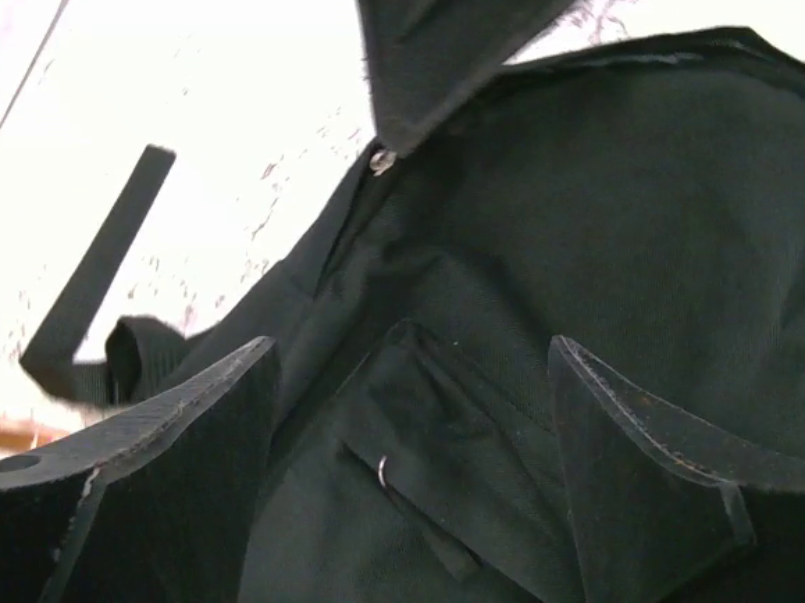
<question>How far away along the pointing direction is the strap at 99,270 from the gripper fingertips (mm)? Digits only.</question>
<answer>171</answer>
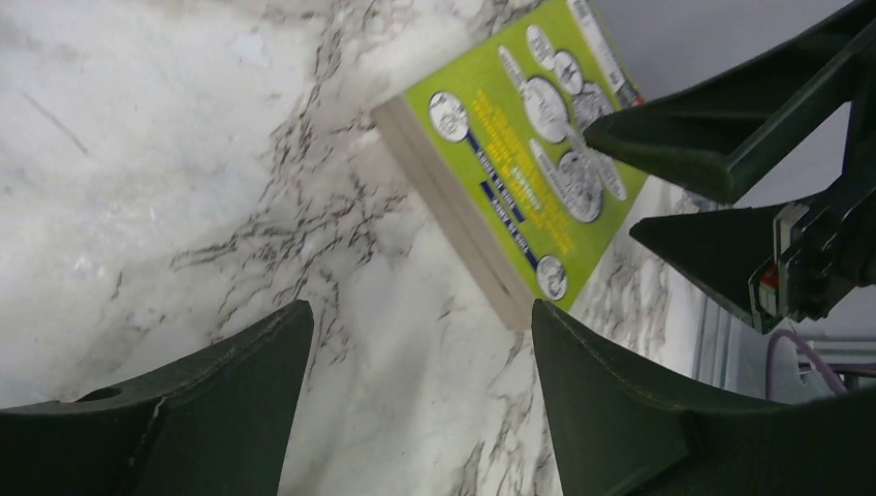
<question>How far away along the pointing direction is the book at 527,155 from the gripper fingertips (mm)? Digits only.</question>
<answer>103</answer>
